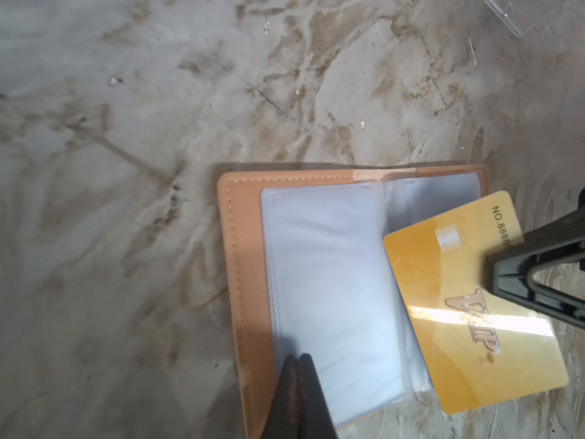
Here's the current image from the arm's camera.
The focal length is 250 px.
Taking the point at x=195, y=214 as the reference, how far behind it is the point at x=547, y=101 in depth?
About 4.1 in.

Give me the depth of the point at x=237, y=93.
About 3.9 in.

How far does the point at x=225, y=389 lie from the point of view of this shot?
About 3.5 in.

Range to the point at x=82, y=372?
About 2.9 in.

